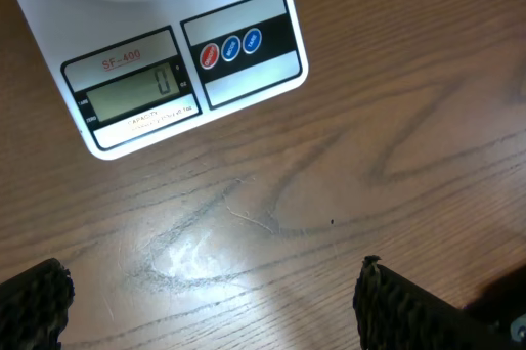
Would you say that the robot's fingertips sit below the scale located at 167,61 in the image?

Yes.

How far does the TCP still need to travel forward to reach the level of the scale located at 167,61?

13.4 cm.

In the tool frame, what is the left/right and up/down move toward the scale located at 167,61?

Left: 2.9 cm / up: 4.1 cm.

